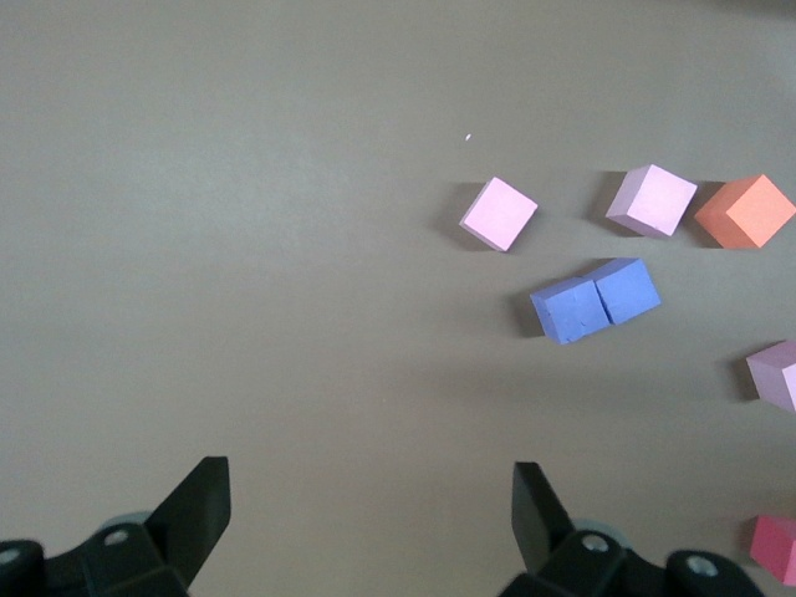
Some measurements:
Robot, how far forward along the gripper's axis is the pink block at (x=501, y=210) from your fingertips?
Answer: 39.8 centimetres
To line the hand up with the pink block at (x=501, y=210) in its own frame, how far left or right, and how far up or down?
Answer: right: 12.3 centimetres / up: 13.4 centimetres
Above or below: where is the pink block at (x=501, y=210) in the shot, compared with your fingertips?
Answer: above
